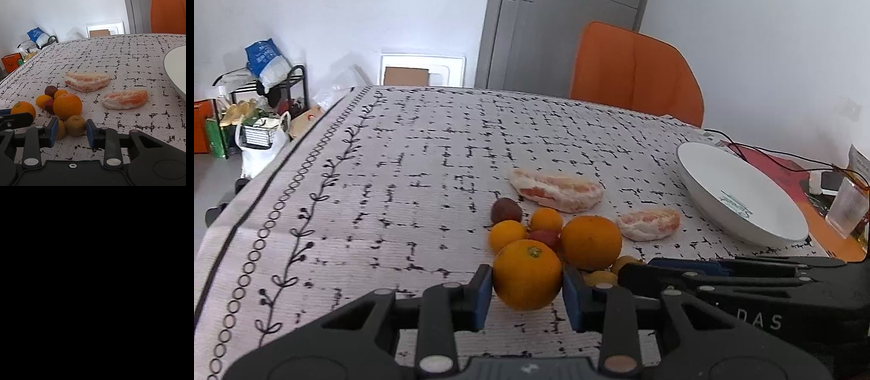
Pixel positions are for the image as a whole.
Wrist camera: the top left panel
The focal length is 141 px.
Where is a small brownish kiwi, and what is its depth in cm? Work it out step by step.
Pixel: (75, 125)
Edges: (75, 115), (75, 137)
Size in the image = 137 - 115 = 22 px
Real size: about 2.7 cm
Distance from the camera = focal length * real size / size in the image = 141 * 2.7 / 22 = 17.3 cm
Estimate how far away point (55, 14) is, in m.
1.664
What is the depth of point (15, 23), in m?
1.940
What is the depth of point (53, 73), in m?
0.322
